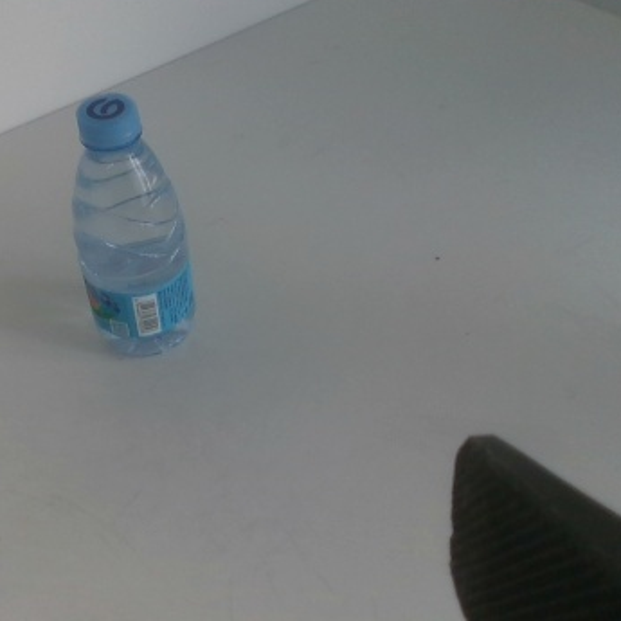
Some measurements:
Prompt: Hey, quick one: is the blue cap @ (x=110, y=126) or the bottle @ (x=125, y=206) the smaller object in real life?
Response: The blue cap

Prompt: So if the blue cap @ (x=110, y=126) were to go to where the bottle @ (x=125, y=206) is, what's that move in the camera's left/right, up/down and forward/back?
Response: Right 5 mm; down 37 mm; forward 26 mm

